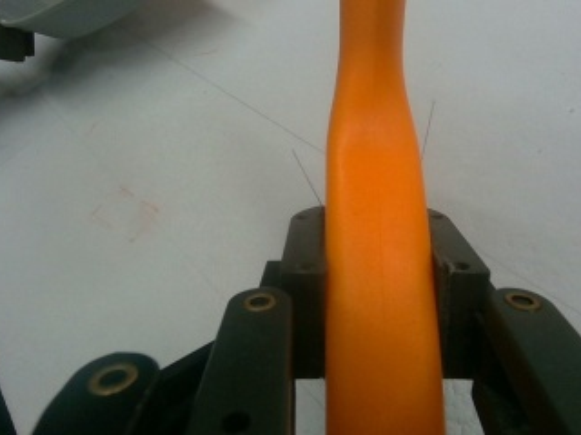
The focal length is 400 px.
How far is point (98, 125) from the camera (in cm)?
28.5
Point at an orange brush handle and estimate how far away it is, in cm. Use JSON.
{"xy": [384, 367], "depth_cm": 7.2}
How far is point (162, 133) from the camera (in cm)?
26.3
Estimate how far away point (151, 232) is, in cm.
22.2
